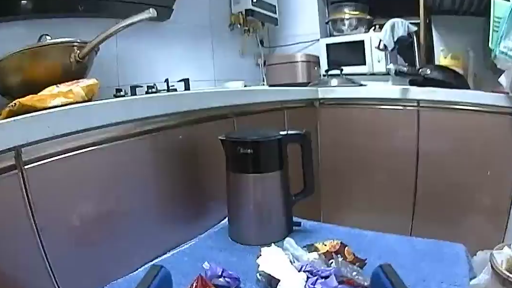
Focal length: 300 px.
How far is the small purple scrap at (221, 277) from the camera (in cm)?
52.0
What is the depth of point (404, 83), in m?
1.262
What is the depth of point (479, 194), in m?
0.997
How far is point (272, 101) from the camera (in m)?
0.953
